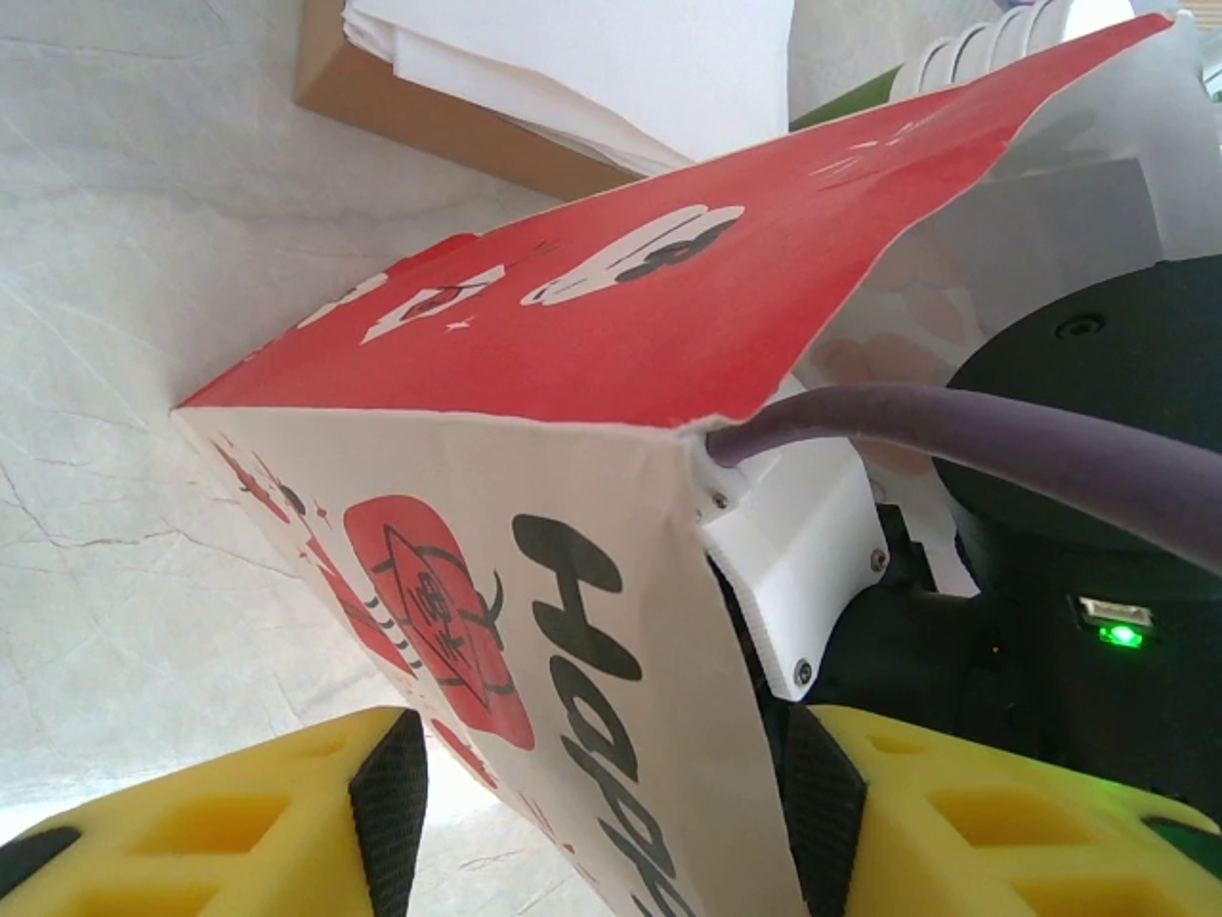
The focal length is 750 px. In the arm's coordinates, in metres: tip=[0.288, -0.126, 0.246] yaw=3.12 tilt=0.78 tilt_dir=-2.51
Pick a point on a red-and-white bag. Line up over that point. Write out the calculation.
Red-and-white bag: at (573, 344)
Where the gripper would land: (213, 555)
Gap right in the image ≈ 0.003 m
Gap up in the image ≈ 0.051 m
Image right, in the arm's axes = (cos(yaw), sin(yaw)) = (cos(3.12), sin(3.12)) = (-1.000, 0.022)
Image up, in the arm's axes = (-sin(yaw), cos(yaw)) = (-0.022, -1.000)
Move = gap right · image right + gap up · image up = 0.003 · (-1.000, 0.022) + 0.051 · (-0.022, -1.000) = (-0.004, -0.051) m
New position = tip + move = (0.288, -0.126) + (-0.004, -0.051) = (0.284, -0.177) m
Length of the move = √((-0.004)² + (-0.051)²) = 0.051 m
Lined up already (within 0.02 m)? 0.051 ≥ 0.02, so no
